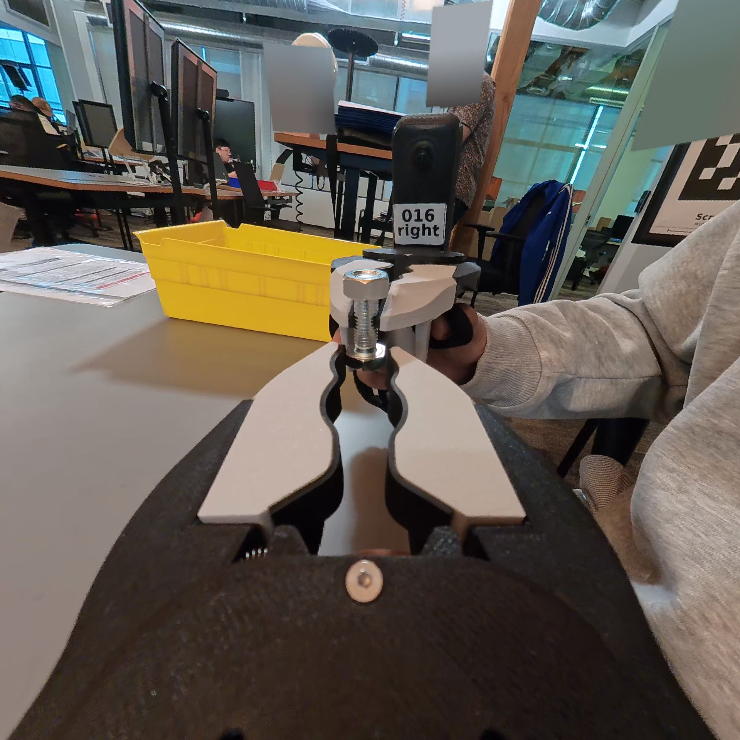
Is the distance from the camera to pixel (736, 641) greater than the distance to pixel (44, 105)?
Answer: No
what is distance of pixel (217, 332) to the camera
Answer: 1.3 ft
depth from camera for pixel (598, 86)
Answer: 13.3 ft
